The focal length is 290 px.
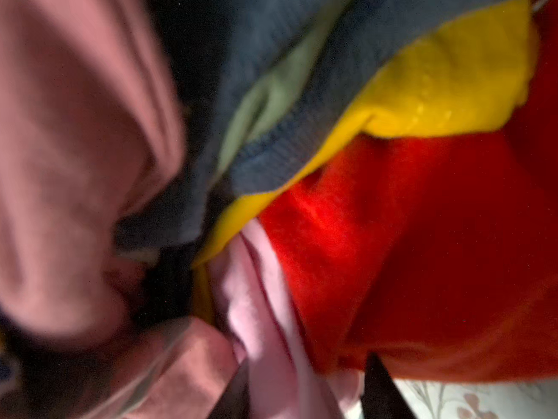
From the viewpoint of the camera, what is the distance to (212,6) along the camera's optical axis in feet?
0.148

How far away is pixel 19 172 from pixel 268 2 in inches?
1.59

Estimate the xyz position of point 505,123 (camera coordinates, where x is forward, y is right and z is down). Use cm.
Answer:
(6.1, 5.3, -1.9)

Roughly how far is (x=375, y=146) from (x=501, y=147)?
0.028 m

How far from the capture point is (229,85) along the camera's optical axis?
0.047 meters

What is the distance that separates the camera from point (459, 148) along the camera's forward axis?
0.057 m

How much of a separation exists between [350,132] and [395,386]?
0.066 metres

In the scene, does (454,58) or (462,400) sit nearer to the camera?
(454,58)

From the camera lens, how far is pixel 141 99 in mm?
45

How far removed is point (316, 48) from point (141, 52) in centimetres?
2.5

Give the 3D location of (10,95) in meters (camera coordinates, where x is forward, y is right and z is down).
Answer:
(0.040, -0.033, -0.013)

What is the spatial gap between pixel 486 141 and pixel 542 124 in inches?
0.63

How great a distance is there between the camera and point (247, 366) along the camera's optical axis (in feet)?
0.252

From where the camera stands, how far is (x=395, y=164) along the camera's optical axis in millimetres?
59

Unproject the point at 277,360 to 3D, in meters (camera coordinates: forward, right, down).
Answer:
(0.074, 0.000, 0.036)

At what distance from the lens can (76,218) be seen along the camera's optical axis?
0.047 meters

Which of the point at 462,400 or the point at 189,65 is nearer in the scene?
the point at 189,65

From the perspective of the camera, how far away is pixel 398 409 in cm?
6.7

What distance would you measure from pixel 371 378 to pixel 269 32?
8.2cm

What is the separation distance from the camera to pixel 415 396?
106 millimetres

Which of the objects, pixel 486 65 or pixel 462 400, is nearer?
pixel 486 65
